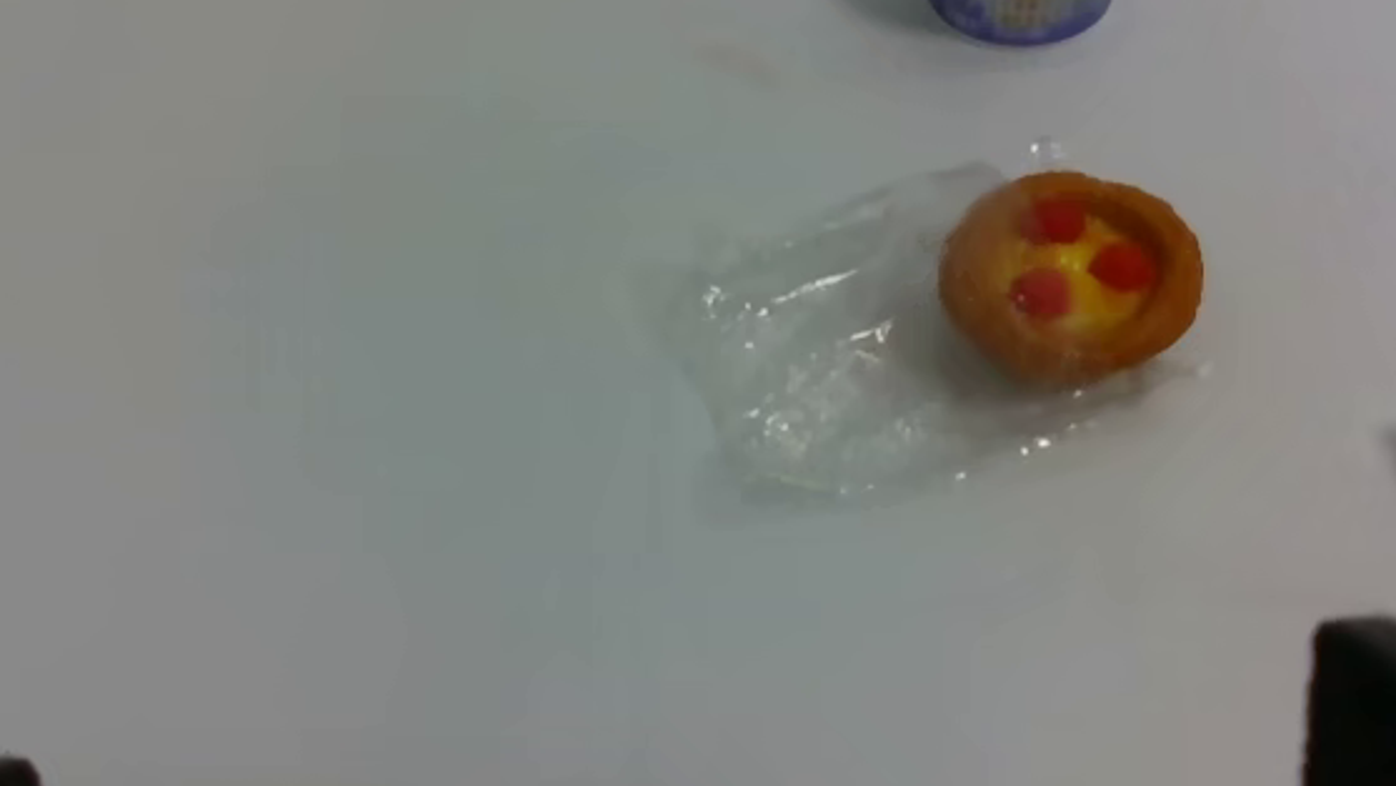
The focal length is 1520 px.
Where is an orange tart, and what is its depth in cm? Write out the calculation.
Position in the image: (1069, 271)
Edge pixels: (939, 279), (1202, 279)
Size in the image = 1202 - 939 = 263 px
Real size ≈ 7.4 cm
Depth = focal length · real size / size in the image = 1520 · 7.4 / 263 = 42.8 cm
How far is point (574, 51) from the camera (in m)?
0.56
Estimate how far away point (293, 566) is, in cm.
42.3
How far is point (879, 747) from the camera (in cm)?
38.0
